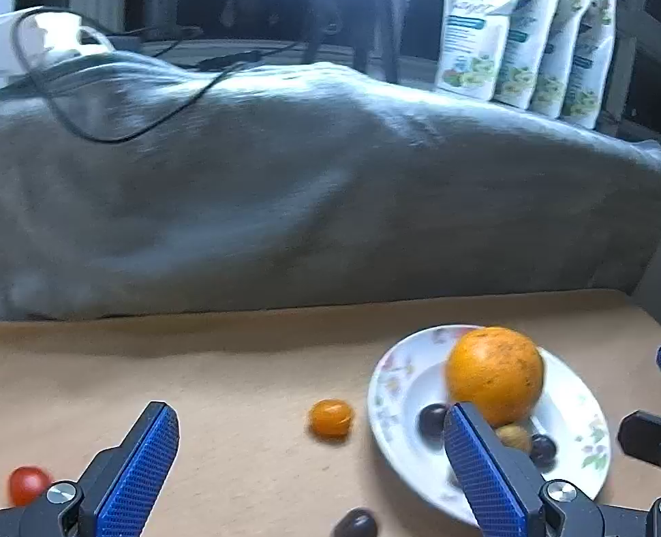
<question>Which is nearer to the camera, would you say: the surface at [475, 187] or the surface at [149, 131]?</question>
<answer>The surface at [149, 131] is closer to the camera.</answer>
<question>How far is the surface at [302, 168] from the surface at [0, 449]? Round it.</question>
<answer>11 inches or so.</answer>
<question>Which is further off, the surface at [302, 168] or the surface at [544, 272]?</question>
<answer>Looks like the surface at [544, 272].</answer>
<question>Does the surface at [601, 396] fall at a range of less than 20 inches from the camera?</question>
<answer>yes</answer>
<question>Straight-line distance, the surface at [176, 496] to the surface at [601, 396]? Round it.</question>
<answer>That's roughly 14 inches.</answer>
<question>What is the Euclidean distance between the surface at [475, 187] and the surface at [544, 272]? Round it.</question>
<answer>My estimate is 6 inches.</answer>
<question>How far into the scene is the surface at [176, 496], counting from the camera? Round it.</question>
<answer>Approximately 8 inches.</answer>
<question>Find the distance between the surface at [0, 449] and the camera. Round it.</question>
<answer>Maybe 8 inches.</answer>
